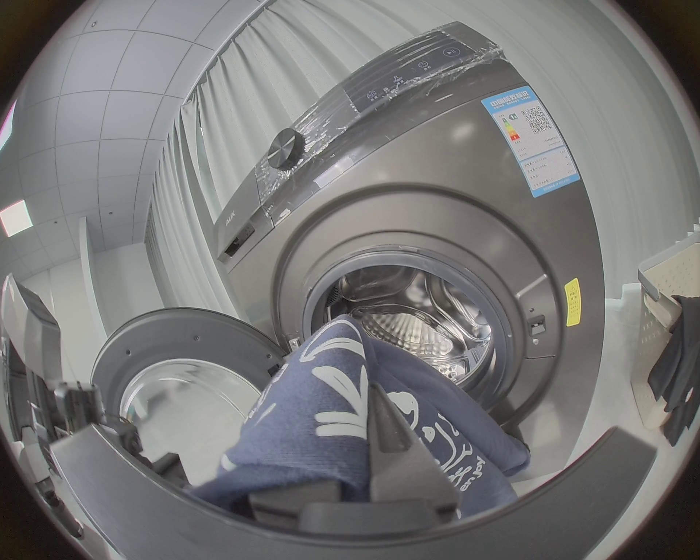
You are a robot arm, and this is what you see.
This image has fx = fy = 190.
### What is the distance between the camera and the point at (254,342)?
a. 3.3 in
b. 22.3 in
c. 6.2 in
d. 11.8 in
d

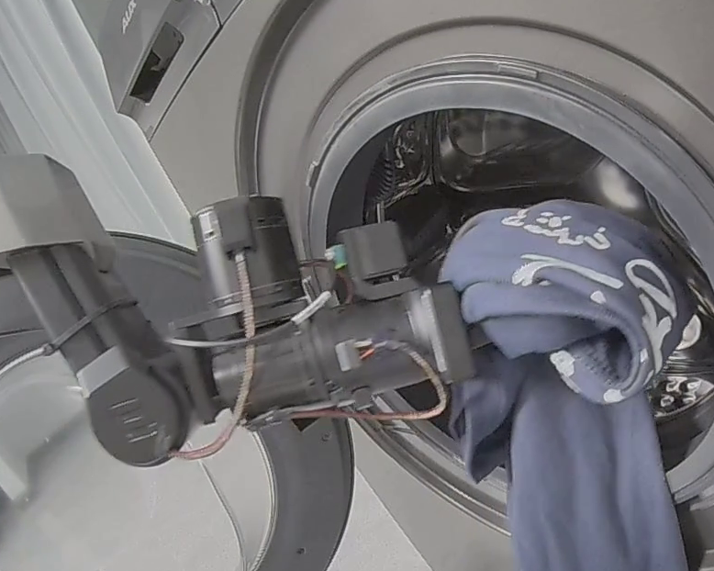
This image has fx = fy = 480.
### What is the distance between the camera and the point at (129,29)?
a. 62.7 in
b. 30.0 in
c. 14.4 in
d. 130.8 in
c

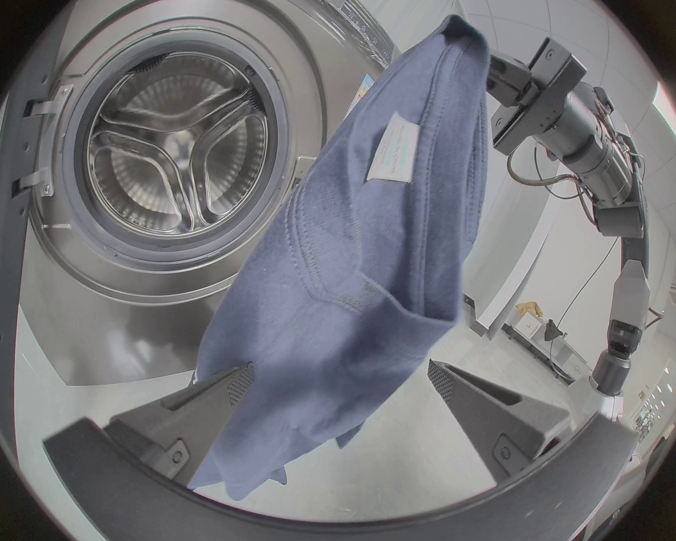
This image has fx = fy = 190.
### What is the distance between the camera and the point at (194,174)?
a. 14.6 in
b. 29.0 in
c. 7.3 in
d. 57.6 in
a

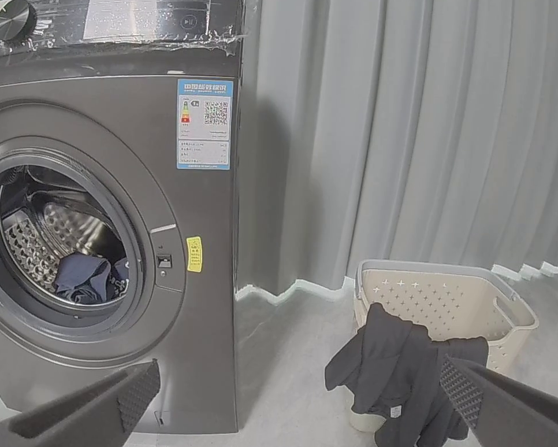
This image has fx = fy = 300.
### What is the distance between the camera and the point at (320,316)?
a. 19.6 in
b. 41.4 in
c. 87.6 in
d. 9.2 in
b

